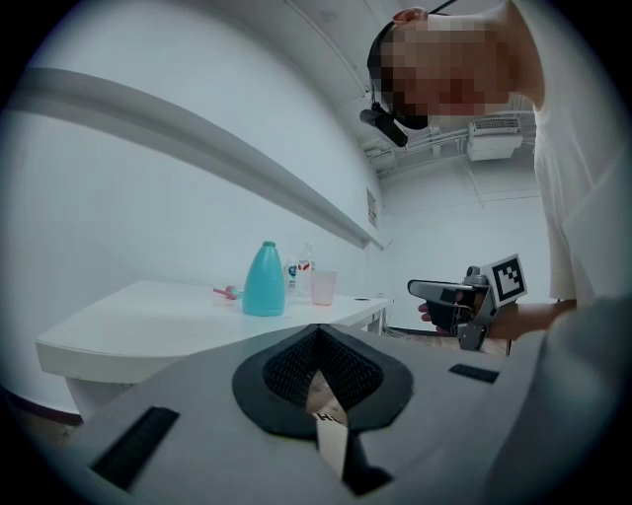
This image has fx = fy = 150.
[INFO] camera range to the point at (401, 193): 2.595 meters
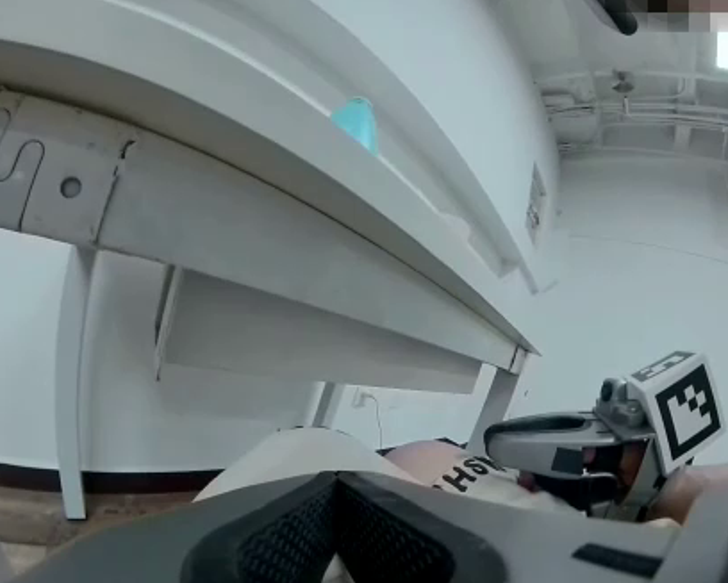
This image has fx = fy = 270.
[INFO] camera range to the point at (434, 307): 0.242 meters
